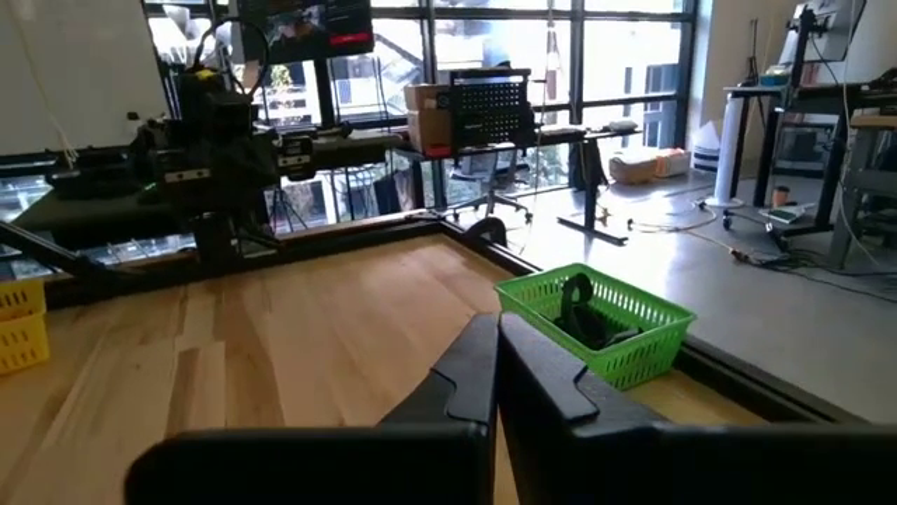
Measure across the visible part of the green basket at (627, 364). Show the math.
Physical size ≈ 16.2 cm
Edges: (510, 280), (673, 359)
Size in pixels = √((673 − 510)² + (359 − 280)²) = 181 px
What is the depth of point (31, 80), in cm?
235.8
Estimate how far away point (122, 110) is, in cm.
253.8
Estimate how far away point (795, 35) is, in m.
2.66
